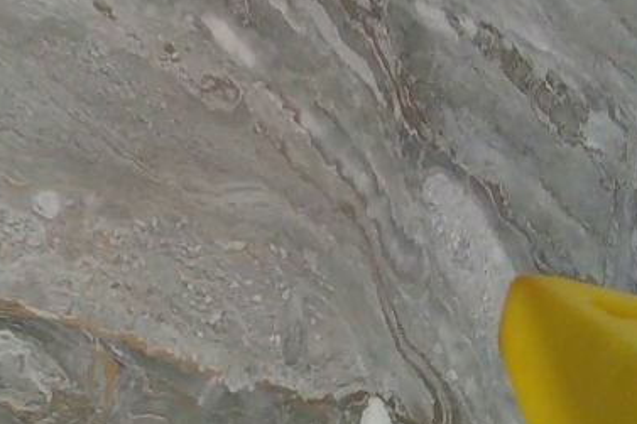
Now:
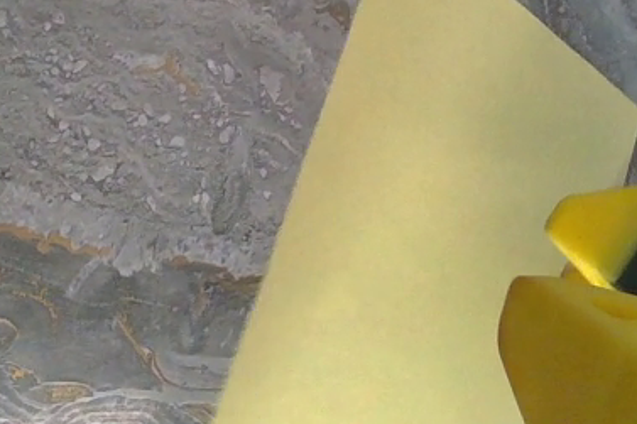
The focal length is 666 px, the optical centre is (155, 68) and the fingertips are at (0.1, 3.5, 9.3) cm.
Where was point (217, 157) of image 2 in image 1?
[282, 310]
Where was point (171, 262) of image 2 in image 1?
[261, 384]
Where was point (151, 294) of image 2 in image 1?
[250, 407]
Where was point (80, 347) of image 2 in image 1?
out of view
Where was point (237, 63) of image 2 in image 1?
[287, 245]
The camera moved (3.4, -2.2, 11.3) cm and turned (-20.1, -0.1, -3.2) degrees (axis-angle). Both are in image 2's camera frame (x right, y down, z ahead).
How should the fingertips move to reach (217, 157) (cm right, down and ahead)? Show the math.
Match in image 1: (282, 310)
Lens distortion: small
Without the rotation = (282, 310) rotated by (20.1, 0.1, 3.2) degrees = (269, 73)
Parallax in y = 73 − 157 = -84 px
Pixels from centre = 73 − 68 = 5 px
Depth = (focal length × move down − pixels from centre × move ahead) / parallax = (666 × (-2.2) − 5 × 11.3) / (-84) = (-1465.2 − 56.5) / (-84) = -1521.7 / (-84) = 18.1 cm
Right of the camera = (x − centre x) × depth / focal length = (217 − 155) × 18.1 / 666 = 1.7 cm
Down from the camera = (y − centre y) × depth / focal length = (157 − 68) × 18.1 / 666 = 2.4 cm
From the fingertips = (right, down, depth) − fingertips = (1.7, 2.4, 18.1) − (0.1, 3.5, 9.3) = (1.6, -1.1, 8.8) cm
If I closed now, would that point be between the fingertips? no
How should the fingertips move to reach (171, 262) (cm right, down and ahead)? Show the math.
Match in image 1: (261, 384)
Lens distortion: small
Without the rotation = (261, 384) rotated by (20.1, 0.1, 3.2) degrees = (242, 135)
Parallax in y = 135 − 262 = -127 px
Pixels from centre = 135 − 68 = 67 px
Depth = (focal length × move down − pixels from centre × move ahead) / parallax = (666 × (-2.2) − 67 × 11.3) / (-127) = (-1465.2 − 757.1) / (-127) = -2222.3 / (-127) = 17.5 cm
Right of the camera = (x − centre x) × depth / focal length = (171 − 155) × 17.5 / 666 = 0.4 cm
Down from the camera = (y − centre y) × depth / focal length = (262 − 68) × 17.5 / 666 = 5.1 cm
From the fingertips = (right, down, depth) − fingertips = (0.4, 5.1, 17.5) − (0.1, 3.5, 9.3) = (0.3, 1.6, 8.2) cm
If I closed now, would that point be between the fingertips? no
